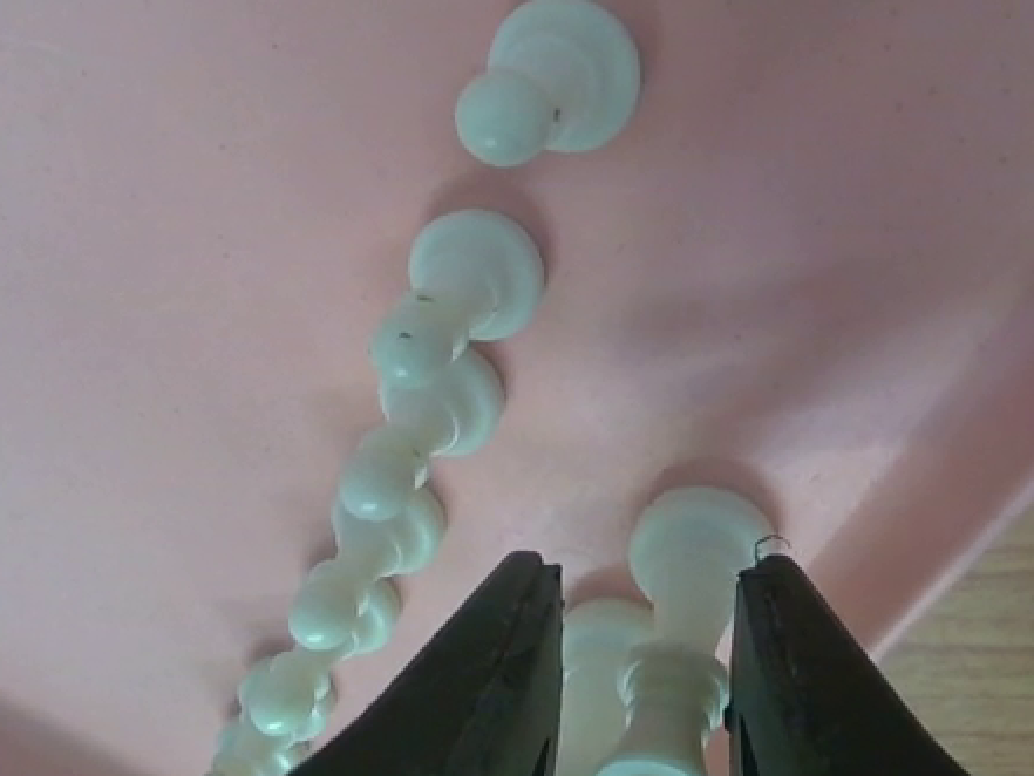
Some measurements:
To fit around the white pawn at column 559, row 87, the fingers should spread 15 millimeters.
Measured from the camera, the pink tray at column 960, row 141 is 92 millimeters away.
